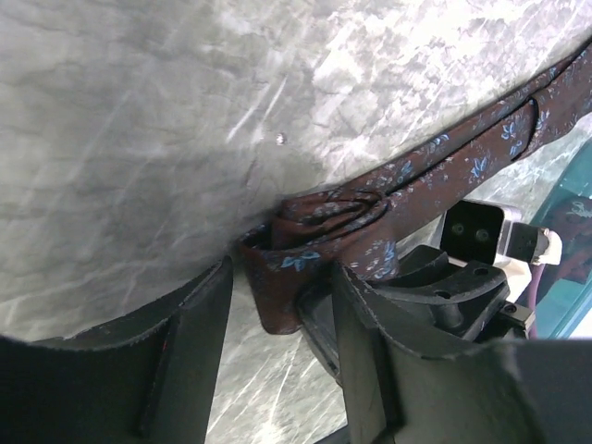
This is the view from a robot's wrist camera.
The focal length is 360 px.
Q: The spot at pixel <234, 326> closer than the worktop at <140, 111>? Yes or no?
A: no
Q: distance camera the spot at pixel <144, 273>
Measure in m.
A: 0.129 m
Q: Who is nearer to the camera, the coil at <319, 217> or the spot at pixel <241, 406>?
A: the coil at <319, 217>
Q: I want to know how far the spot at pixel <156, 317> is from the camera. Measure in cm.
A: 8.6 cm
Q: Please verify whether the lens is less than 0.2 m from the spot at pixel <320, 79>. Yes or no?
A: yes
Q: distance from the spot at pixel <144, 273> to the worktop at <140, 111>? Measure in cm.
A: 5.7 cm
